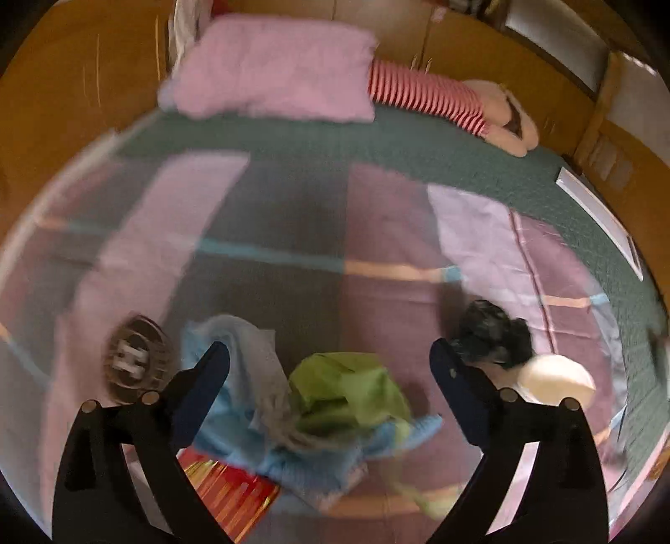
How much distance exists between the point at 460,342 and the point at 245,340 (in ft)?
0.520

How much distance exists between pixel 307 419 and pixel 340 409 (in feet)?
0.053

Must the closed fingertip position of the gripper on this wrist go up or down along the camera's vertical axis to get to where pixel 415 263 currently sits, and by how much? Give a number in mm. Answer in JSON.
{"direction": "up", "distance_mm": 44}

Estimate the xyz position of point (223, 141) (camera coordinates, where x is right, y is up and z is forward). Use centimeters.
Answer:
(-19.5, 23.3, 39.2)

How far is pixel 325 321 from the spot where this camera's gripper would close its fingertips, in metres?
0.079

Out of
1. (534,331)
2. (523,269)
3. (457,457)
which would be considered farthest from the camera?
(523,269)

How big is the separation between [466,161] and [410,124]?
189mm

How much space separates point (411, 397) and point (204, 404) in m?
0.152

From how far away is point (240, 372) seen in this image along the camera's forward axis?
10.8cm

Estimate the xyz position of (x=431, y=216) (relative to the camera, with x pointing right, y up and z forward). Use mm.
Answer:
(128, 70, 311)

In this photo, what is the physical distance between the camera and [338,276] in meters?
0.237

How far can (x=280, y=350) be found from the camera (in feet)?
0.617

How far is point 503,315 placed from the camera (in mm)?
175

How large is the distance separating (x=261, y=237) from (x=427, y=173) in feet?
0.986

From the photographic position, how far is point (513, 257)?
0.939 feet

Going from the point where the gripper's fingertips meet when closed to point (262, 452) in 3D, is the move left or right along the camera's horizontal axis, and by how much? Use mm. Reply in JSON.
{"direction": "left", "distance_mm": 33}

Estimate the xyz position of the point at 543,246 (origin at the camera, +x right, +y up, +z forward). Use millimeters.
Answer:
(336, 39, 306)

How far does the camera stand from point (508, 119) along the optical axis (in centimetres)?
58.8

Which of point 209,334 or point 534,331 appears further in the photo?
point 534,331

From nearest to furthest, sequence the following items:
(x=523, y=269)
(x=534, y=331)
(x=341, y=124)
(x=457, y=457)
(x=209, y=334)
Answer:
(x=209, y=334)
(x=457, y=457)
(x=534, y=331)
(x=523, y=269)
(x=341, y=124)

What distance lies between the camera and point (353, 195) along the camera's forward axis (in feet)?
1.033

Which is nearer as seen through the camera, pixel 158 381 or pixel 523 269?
pixel 158 381

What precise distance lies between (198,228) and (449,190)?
0.361 meters

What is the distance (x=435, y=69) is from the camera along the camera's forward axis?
2.525 feet

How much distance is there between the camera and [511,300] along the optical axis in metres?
0.240

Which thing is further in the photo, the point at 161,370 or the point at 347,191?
the point at 347,191

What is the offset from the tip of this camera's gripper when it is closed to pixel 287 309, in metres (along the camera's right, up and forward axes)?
(-0.038, 0.004, 0.080)
